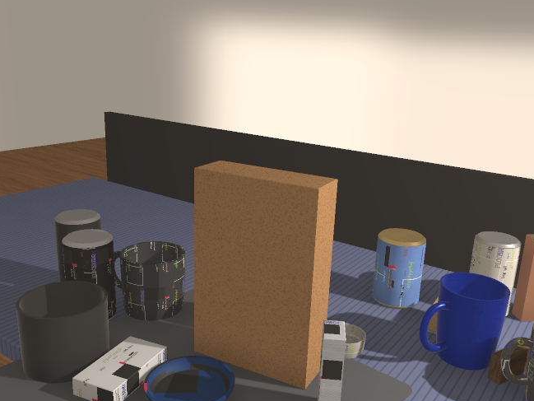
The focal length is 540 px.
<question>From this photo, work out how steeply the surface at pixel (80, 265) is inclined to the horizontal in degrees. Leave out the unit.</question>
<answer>90</answer>
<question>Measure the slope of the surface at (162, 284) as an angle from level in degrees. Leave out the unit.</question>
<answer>89</answer>
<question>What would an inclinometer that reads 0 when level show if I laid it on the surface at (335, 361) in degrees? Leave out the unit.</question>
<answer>90</answer>
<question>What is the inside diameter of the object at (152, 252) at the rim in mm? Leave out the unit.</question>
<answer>86</answer>
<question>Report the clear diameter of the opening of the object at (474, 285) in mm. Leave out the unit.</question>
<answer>81</answer>
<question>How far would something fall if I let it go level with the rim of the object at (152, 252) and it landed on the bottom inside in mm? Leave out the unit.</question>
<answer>80</answer>
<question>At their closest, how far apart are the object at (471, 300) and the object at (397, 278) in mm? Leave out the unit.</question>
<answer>90</answer>
